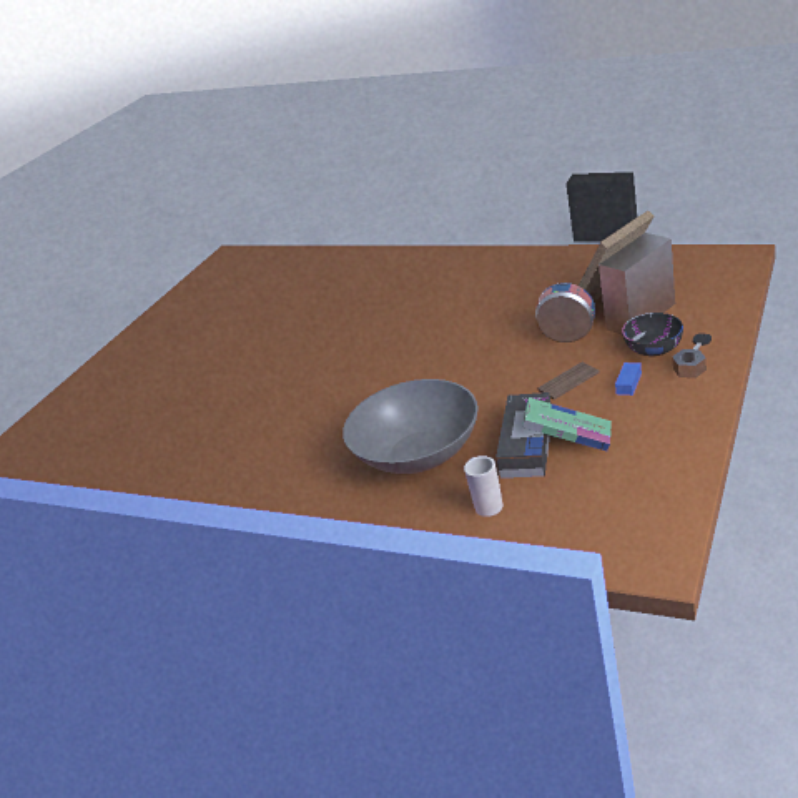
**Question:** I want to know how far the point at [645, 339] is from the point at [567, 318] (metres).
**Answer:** 0.12

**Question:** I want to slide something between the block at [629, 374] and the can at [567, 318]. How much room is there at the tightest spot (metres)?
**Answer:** 0.10

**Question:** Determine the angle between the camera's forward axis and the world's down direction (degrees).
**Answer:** 57

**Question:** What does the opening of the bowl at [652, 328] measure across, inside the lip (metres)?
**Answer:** 0.08

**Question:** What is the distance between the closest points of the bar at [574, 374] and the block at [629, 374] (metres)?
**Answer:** 0.04

